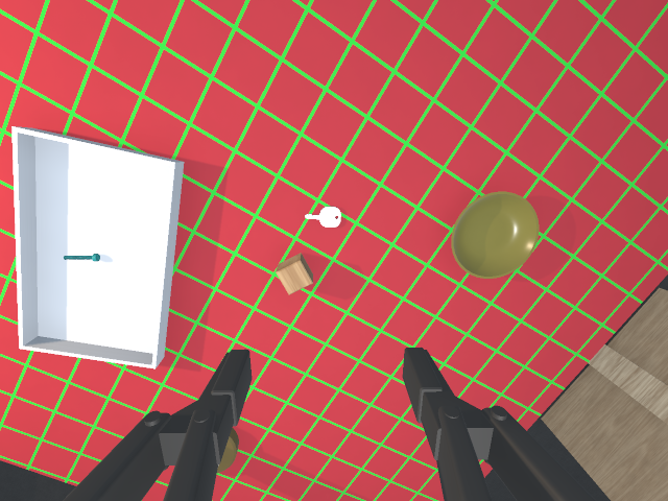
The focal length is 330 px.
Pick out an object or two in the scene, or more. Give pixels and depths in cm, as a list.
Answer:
- bowl (495,235): 43.7 cm
- key (327,216): 41.7 cm
- tray (88,222): 40.2 cm
- bolt (93,257): 40.5 cm
- block (294,273): 40.4 cm

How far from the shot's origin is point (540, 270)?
460 millimetres

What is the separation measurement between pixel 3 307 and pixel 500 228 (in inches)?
25.58

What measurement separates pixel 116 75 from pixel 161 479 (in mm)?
574

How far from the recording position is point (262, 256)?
0.43 meters

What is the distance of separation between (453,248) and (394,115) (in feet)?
0.58

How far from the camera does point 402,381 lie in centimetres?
49.8

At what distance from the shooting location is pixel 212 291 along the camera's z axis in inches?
17.30

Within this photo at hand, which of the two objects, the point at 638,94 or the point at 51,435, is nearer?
the point at 638,94

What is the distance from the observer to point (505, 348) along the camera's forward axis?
492 millimetres

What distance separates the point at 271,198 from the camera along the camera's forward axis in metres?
0.41

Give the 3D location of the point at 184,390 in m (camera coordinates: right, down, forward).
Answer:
(-0.216, 0.202, 0.480)

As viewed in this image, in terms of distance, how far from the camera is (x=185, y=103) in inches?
14.72

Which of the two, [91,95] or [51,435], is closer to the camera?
[91,95]

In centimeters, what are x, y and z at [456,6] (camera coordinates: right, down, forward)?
(13.4, -26.6, 36.3)

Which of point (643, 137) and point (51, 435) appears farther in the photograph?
point (51, 435)

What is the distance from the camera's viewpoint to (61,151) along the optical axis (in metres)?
0.38

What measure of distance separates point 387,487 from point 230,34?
2.262 feet
